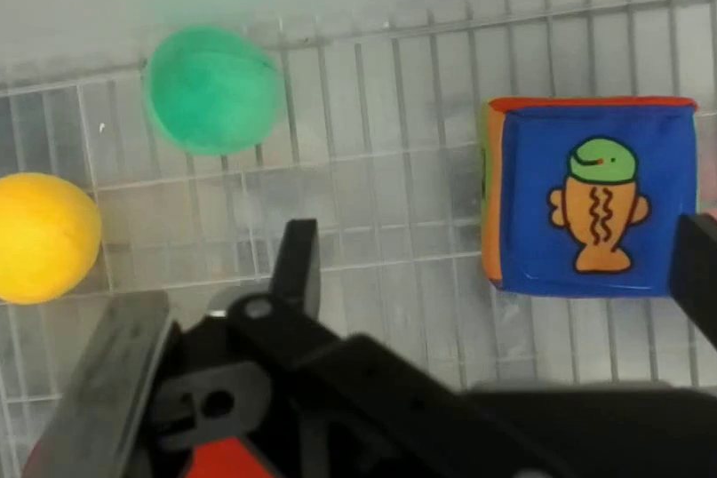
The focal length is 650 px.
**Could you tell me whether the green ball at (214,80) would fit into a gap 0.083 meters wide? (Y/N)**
Y

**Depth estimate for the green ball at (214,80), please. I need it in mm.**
~297 millimeters

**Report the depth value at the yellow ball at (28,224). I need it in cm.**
~31.1 centimeters

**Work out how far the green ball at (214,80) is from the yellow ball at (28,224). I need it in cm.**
~11.4 centimeters

